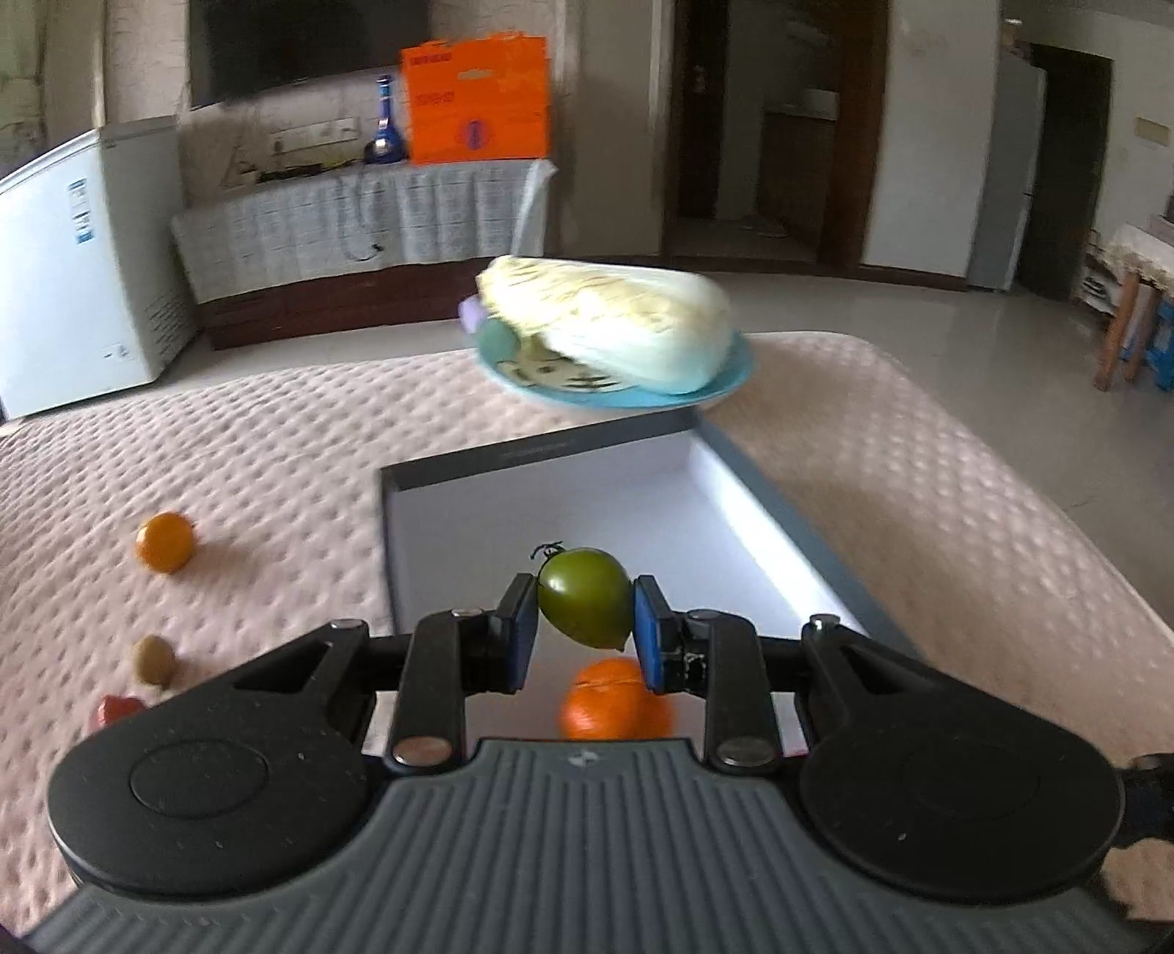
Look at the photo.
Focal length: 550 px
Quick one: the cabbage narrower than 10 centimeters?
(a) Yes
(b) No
(a)
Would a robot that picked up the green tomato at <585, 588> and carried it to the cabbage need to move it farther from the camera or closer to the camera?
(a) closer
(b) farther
(b)
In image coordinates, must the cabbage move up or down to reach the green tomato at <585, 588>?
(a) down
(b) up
(a)
